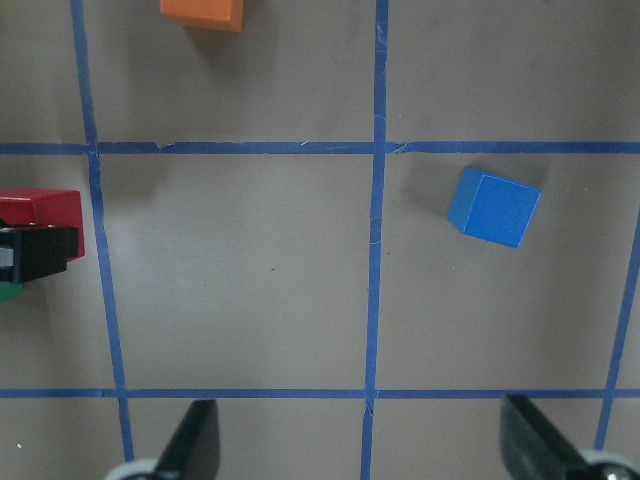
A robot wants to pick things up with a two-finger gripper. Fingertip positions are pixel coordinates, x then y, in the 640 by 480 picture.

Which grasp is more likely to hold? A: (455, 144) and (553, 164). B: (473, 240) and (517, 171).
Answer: B

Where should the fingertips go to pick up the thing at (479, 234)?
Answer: [[440, 192], [535, 215]]

